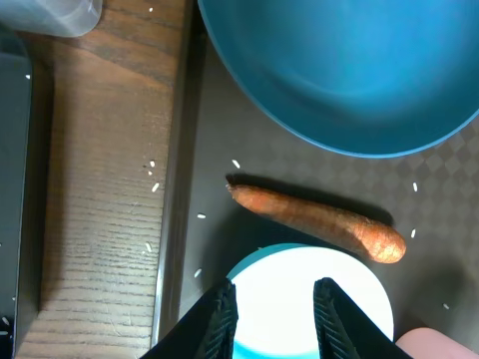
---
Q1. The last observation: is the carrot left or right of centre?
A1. Right.

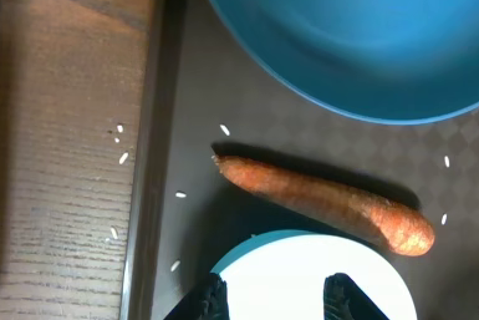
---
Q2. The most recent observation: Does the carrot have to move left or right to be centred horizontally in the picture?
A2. Left.

